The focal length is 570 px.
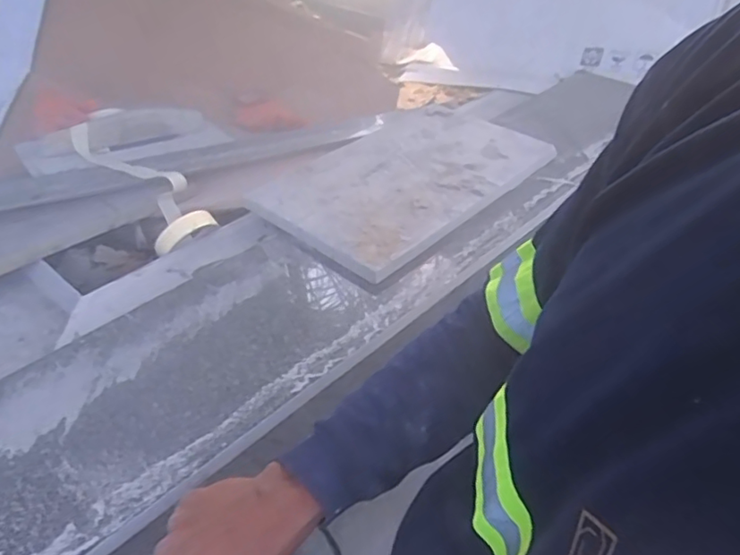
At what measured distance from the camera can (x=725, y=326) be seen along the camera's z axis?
0.597ft

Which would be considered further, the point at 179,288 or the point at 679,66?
the point at 179,288

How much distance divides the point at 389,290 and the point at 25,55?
0.817 metres

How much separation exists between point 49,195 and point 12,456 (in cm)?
41.1

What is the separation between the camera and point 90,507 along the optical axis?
1.484 feet

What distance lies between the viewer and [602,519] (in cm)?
20.8

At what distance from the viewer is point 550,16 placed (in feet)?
4.001

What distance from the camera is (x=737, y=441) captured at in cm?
16.6

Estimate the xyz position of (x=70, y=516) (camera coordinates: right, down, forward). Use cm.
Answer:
(-23.4, 18.7, 44.6)

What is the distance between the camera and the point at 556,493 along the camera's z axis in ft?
0.797

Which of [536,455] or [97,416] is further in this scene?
[97,416]

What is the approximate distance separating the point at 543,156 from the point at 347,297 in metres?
0.427

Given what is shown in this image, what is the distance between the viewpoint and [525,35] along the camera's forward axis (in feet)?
4.094

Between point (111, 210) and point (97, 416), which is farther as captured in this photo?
point (111, 210)

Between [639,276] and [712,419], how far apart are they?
72 mm

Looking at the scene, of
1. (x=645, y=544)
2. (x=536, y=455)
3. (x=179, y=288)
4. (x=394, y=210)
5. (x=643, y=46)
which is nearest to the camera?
(x=645, y=544)

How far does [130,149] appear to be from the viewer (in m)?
0.903

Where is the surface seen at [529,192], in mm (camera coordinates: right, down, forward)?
(229, -123, 822)

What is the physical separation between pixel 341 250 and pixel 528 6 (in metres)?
0.867

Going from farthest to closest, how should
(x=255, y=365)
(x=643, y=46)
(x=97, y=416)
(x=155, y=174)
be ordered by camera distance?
(x=643, y=46), (x=155, y=174), (x=255, y=365), (x=97, y=416)

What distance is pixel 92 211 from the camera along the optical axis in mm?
781

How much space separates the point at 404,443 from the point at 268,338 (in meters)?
0.224

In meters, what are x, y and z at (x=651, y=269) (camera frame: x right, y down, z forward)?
(0.112, -0.003, 0.227)
